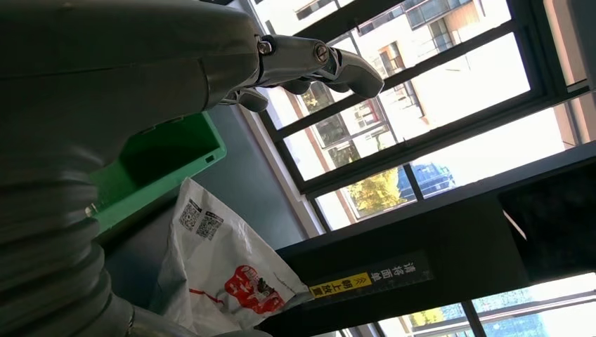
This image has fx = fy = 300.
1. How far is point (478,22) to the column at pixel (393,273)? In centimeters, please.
My estimate is 286.4 centimeters.
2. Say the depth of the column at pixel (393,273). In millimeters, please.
Depth: 405 millimeters.
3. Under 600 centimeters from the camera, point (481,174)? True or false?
True
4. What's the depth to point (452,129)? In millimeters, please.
Close to 2787 millimeters.
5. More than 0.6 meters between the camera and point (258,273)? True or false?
False
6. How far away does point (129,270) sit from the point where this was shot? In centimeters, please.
32.0 centimeters from the camera.
